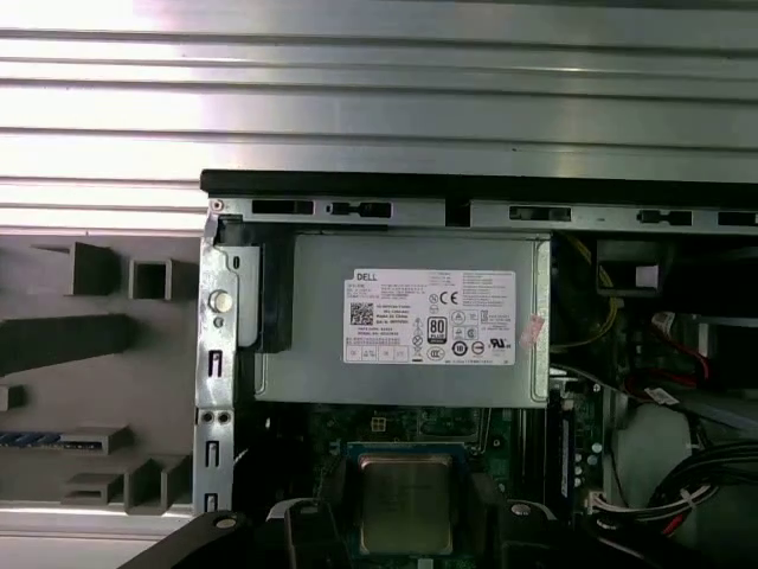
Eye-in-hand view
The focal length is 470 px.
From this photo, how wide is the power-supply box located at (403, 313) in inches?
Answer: 3.0
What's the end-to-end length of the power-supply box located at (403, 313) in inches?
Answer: 4.5
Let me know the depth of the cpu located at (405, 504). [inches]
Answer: 5.8
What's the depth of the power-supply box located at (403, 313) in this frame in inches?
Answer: 8.3
